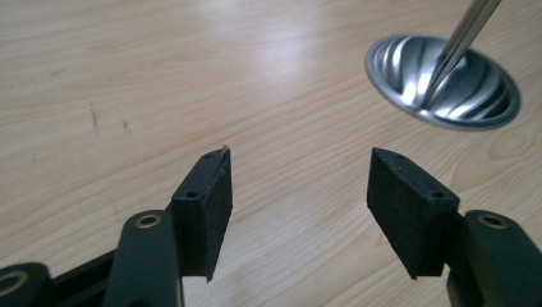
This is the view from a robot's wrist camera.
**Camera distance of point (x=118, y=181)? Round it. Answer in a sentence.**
From the viewpoint of this photo, point (x=118, y=181) is 19 cm away.

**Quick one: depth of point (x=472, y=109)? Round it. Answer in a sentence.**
The estimated depth of point (x=472, y=109) from the camera is 24 cm.

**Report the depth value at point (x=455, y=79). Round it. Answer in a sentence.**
Seen from the camera, point (x=455, y=79) lies at a depth of 26 cm.

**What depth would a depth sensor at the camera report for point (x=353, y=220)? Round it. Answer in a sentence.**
The distance between the lens and point (x=353, y=220) is 18 cm.

